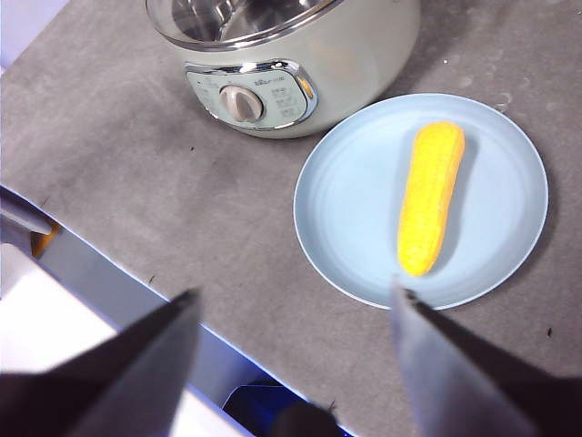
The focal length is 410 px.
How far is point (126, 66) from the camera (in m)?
0.597
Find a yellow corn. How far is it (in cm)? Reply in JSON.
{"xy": [429, 195], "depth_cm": 31.4}
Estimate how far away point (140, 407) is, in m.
0.088
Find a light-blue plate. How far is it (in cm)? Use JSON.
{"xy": [346, 209], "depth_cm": 37.3}
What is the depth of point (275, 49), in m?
0.321
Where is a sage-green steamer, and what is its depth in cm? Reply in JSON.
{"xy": [355, 55], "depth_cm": 34.5}
